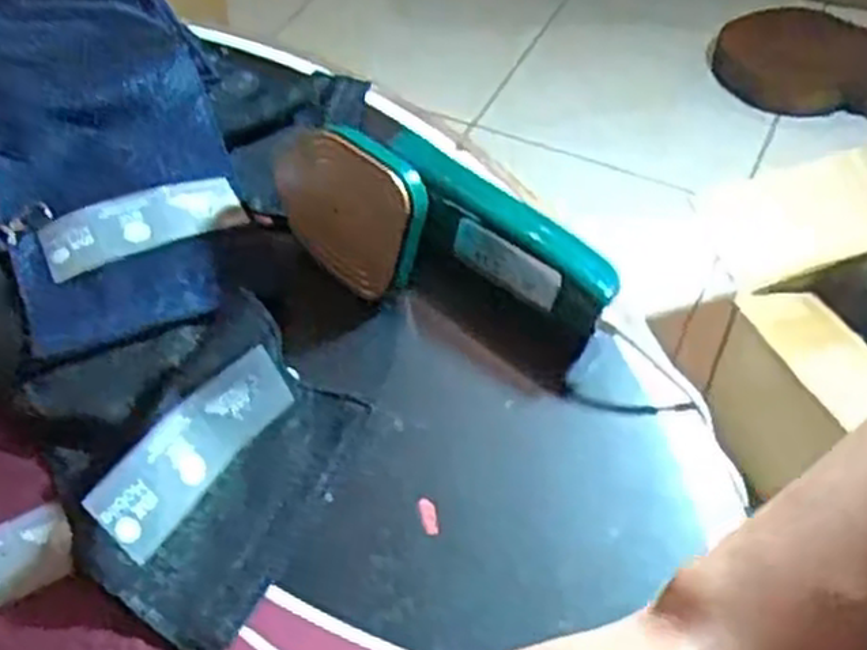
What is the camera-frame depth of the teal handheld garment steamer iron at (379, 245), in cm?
52.8
